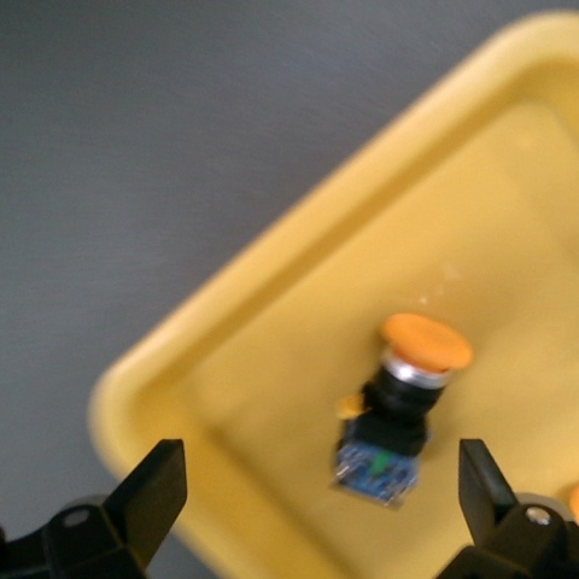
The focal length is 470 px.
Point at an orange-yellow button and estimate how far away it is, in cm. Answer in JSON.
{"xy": [425, 343], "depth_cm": 20.1}
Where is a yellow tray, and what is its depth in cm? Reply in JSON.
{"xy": [539, 208], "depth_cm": 20.7}
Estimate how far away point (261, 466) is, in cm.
24.3
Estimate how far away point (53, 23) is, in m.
0.205
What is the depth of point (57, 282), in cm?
23.1
